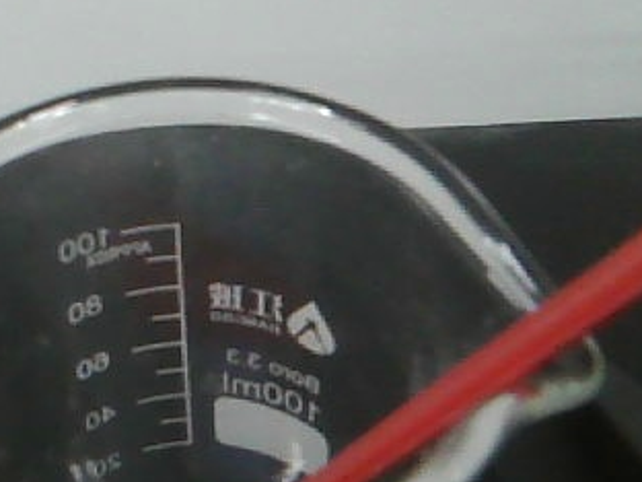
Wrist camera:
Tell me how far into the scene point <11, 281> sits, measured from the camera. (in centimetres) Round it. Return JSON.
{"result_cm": 12}
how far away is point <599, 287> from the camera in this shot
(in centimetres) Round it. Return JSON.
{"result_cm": 9}
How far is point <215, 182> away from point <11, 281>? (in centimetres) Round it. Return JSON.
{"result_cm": 3}
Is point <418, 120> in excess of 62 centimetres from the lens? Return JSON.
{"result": true}
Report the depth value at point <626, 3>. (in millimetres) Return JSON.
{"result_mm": 851}
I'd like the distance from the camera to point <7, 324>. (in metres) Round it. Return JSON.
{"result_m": 0.12}
